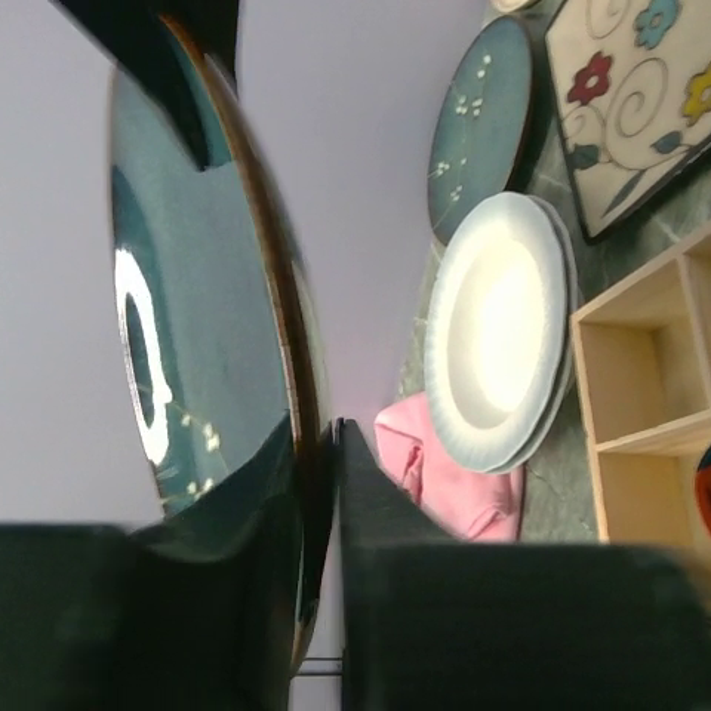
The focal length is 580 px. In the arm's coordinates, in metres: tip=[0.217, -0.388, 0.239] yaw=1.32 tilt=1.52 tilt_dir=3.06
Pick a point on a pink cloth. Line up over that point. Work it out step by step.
Pink cloth: at (476, 504)
Going straight down, the gripper lands: right of the image
Gap right in the image ≈ -0.281 m
Gap up in the image ≈ 0.072 m
Image right, in the arm's axes = (cos(yaw), sin(yaw)) = (cos(1.32), sin(1.32)) = (0.248, 0.969)
Image up, in the arm's axes = (-sin(yaw), cos(yaw)) = (-0.969, 0.248)
Move = gap right · image right + gap up · image up = -0.281 · (0.248, 0.969) + 0.072 · (-0.969, 0.248) = (-0.139, -0.254) m
New position = tip + move = (0.217, -0.388) + (-0.139, -0.254) = (0.078, -0.642) m
Length of the move = √((-0.139)² + (-0.254)²) = 0.290 m
Lined up to begin with (within 0.02 m)? 0.290 ≥ 0.02, so no
